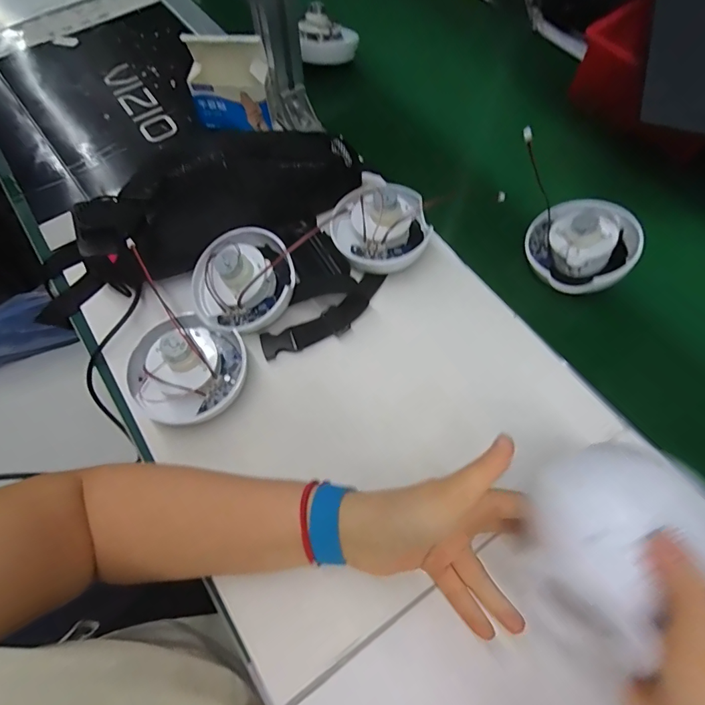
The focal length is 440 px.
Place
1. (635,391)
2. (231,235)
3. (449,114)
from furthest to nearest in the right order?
(449,114)
(635,391)
(231,235)

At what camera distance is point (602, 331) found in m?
0.59

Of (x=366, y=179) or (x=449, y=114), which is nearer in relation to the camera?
(x=366, y=179)

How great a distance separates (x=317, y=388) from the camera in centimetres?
44.3

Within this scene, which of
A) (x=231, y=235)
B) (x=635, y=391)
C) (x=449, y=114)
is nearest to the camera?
(x=231, y=235)

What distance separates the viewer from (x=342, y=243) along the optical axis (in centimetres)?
48.0

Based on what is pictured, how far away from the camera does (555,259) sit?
46.9 centimetres

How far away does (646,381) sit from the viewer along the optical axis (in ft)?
1.82

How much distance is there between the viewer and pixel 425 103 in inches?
36.68

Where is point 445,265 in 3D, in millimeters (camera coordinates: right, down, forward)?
(96, -90, 449)

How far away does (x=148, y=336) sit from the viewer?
411 mm

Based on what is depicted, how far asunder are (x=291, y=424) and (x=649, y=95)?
0.70 meters

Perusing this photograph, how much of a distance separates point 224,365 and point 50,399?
0.48m

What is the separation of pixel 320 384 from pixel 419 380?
4.05 inches

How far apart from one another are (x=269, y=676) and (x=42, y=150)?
666mm

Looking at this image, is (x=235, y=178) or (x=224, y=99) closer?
(x=235, y=178)

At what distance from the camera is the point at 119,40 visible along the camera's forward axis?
672 millimetres

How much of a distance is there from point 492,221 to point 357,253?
844mm

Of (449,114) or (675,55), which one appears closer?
(675,55)

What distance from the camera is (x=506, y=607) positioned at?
31.5cm

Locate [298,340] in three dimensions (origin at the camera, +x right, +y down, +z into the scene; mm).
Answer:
(-55, -12, 446)

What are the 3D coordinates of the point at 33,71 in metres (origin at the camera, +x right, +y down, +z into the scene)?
(-0.456, -0.402, 0.624)

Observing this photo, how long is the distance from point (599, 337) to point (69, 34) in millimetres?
905
